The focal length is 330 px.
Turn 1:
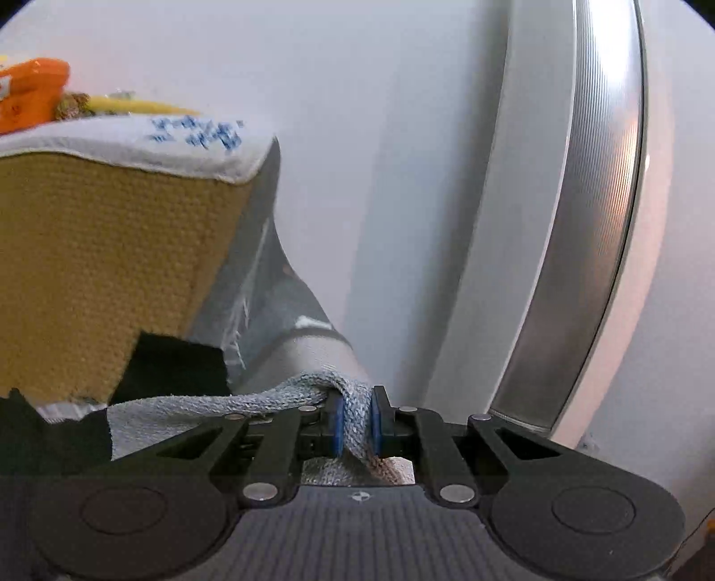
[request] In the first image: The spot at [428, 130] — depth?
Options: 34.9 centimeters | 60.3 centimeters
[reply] 60.3 centimeters
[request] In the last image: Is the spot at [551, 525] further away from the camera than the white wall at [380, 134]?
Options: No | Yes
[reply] No
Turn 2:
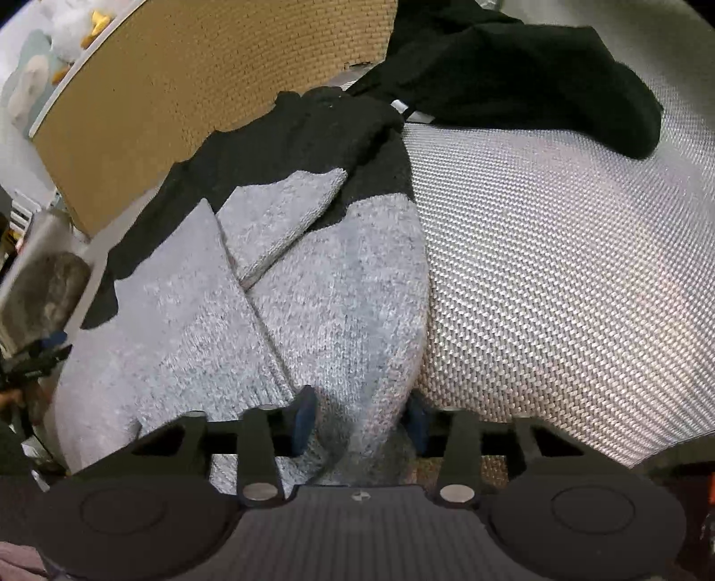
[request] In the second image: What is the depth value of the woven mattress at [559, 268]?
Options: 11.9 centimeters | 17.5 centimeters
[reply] 17.5 centimeters
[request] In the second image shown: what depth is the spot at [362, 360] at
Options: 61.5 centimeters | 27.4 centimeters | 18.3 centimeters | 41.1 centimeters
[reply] 18.3 centimeters
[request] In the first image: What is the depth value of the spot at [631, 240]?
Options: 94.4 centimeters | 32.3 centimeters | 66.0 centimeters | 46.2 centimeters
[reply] 46.2 centimeters
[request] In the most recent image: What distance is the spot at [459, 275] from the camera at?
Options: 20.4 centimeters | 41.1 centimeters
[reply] 20.4 centimeters
